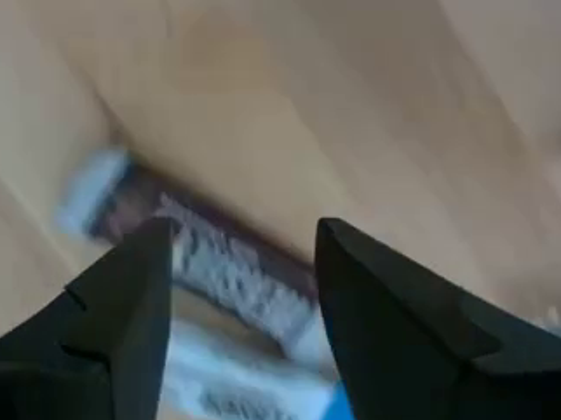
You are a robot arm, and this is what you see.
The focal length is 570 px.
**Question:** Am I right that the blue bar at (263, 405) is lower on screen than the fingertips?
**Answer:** Yes.

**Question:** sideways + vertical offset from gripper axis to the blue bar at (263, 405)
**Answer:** Right 0.7 centimetres, then down 7.3 centimetres.

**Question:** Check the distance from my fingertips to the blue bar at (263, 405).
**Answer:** Around 8.2 centimetres.

